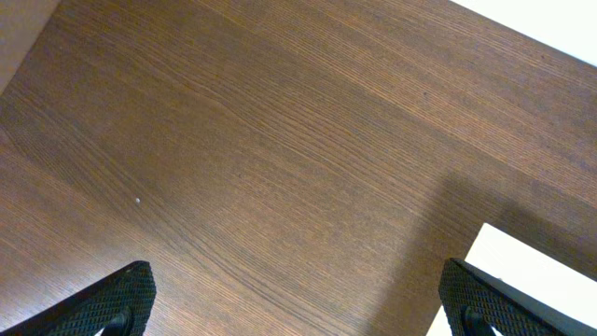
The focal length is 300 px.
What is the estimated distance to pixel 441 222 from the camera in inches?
13.35

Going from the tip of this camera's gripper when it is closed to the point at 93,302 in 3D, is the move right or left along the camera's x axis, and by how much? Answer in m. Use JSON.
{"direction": "left", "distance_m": 0.046}

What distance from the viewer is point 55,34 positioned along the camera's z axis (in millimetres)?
396

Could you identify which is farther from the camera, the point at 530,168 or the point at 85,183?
the point at 85,183

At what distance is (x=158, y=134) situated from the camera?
0.37 m

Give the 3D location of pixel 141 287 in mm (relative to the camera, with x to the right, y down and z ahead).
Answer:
(-47, 35, 88)

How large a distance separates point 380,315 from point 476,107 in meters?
0.26

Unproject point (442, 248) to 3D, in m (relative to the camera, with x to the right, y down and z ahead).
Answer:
(0.159, 0.089, 0.336)

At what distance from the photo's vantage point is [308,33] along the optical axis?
0.37 m

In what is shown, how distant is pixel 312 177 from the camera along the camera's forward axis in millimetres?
354

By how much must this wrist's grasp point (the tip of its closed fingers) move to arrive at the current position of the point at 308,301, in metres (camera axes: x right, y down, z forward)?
(0.010, 0.115, 0.243)

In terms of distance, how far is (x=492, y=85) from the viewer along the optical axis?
0.35 metres

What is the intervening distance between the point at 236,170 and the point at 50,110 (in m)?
0.26

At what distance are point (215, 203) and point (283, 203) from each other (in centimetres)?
8.1

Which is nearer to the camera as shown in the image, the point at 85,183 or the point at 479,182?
the point at 479,182

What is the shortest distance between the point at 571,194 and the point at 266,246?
1.136 ft

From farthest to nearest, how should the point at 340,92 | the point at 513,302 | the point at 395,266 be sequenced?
the point at 340,92, the point at 395,266, the point at 513,302

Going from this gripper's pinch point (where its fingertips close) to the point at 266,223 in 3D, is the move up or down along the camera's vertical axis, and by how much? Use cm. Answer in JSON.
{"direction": "down", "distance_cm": 3.0}

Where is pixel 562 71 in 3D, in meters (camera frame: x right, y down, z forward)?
(0.305, -0.113, 0.349)

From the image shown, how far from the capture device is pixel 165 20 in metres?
0.39

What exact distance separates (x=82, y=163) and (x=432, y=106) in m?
0.43

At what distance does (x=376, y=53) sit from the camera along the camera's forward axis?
36.6 cm

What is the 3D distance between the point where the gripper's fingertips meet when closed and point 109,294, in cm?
5.1

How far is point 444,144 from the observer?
349 mm

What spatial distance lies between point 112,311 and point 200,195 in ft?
0.96

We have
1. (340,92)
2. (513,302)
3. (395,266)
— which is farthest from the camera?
(340,92)

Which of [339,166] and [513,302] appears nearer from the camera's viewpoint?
[513,302]
